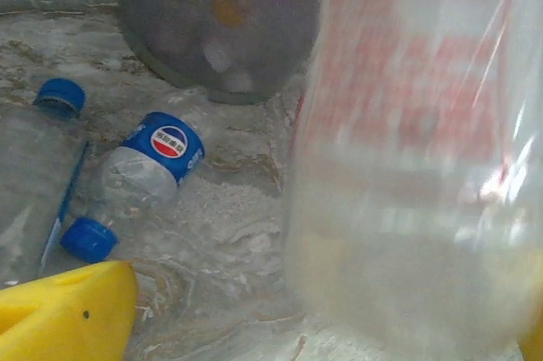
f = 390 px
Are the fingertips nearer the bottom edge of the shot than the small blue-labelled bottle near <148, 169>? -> yes
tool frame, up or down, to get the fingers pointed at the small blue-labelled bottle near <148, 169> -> down
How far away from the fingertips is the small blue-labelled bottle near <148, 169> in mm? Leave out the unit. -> 221
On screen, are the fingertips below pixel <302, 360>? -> no
